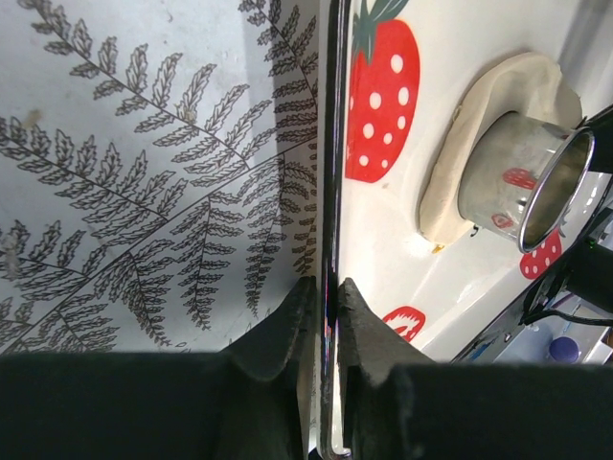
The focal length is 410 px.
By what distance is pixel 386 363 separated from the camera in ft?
0.244

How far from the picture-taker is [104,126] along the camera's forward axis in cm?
8.3

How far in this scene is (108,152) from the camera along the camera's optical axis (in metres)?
0.086

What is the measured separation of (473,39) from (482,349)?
12.10 inches

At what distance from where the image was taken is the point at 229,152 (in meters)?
0.104

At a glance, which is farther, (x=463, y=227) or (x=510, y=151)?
(x=463, y=227)

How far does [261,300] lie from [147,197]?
5.6 centimetres

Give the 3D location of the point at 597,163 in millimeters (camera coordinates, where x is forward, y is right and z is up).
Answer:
(204, 151, 35)

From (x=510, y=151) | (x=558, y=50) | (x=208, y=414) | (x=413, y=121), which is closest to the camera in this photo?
(x=208, y=414)

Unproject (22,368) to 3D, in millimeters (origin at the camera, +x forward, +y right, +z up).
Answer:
(35, -24, -12)

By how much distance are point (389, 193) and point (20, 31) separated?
0.375 feet

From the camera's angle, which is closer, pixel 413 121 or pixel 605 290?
pixel 413 121

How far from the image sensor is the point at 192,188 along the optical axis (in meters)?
0.102

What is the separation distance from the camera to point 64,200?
8.4cm

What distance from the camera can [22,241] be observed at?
83 mm

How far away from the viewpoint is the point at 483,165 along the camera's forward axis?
0.572 ft
